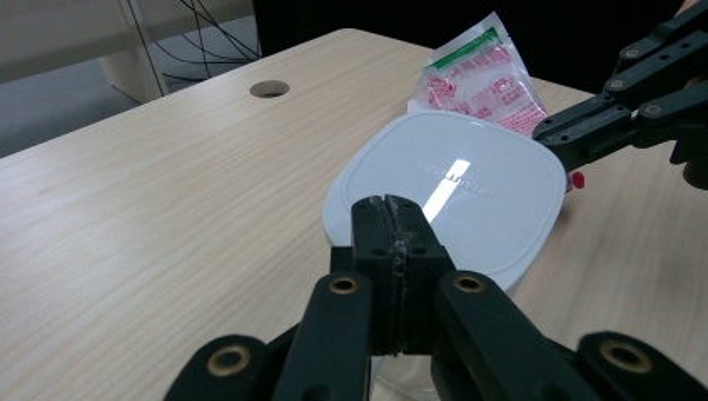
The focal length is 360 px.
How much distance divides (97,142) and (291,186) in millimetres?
213

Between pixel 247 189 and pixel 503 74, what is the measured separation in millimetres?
246

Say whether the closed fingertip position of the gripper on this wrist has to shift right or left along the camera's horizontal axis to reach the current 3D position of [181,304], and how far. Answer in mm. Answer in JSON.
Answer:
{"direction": "left", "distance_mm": 119}

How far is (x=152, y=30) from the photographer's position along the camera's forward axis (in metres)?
1.399

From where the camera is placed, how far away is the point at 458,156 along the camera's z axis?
0.147 metres

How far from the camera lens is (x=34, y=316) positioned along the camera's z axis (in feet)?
0.724

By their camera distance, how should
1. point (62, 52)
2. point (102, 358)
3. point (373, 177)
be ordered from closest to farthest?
1. point (373, 177)
2. point (102, 358)
3. point (62, 52)

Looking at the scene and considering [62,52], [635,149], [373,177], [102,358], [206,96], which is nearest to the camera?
[373,177]

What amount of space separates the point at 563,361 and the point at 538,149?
0.110 meters

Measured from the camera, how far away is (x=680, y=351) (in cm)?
20.8

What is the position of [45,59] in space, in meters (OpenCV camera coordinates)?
(-1.038, -0.476, 1.211)

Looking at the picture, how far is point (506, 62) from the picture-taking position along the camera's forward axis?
0.325 meters

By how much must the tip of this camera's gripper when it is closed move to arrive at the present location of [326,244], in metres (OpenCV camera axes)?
(-0.030, 0.025, 0.152)

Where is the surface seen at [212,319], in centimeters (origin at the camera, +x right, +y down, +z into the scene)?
(-8.6, 7.3, 22.0)

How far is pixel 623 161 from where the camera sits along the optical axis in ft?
1.136

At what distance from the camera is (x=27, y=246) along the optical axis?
0.261m

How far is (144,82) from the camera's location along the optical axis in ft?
5.025

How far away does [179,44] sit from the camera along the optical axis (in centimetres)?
193.6

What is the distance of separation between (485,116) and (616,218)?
13.3 centimetres

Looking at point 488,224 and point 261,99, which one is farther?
point 261,99

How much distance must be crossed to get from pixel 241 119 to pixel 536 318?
336 mm

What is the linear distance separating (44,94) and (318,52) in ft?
6.328

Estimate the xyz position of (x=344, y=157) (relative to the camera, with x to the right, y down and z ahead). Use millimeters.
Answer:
(-9, -41, 345)

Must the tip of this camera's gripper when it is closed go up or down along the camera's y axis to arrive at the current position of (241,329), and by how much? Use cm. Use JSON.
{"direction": "down", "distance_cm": 7.0}

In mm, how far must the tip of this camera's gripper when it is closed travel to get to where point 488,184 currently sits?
44

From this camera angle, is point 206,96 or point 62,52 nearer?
point 206,96
